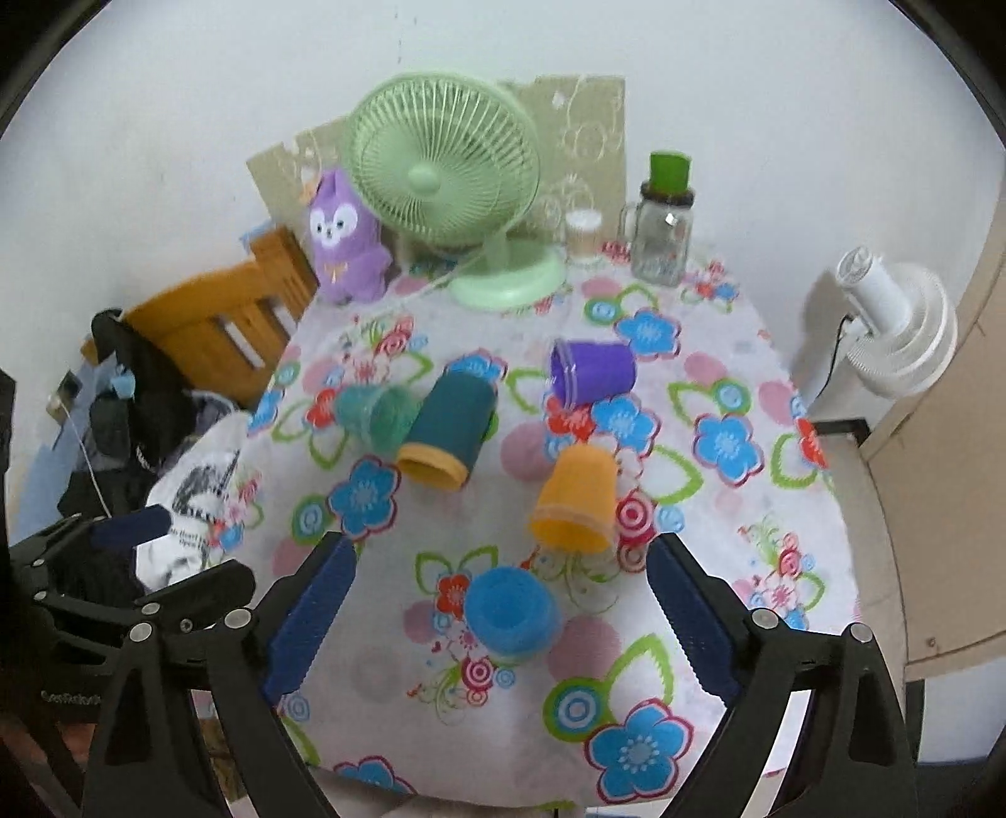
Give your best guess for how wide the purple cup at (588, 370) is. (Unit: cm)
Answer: Approx. 5.7 cm.
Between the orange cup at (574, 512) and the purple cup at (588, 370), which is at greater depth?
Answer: The purple cup.
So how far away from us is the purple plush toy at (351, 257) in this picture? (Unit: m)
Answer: Approx. 0.507 m.
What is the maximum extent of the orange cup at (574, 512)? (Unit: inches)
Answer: Approx. 3.6 in.
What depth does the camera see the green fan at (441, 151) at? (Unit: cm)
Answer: Approx. 28.7 cm.
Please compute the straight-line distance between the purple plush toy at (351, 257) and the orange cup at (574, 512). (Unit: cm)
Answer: Approx. 48.6 cm.
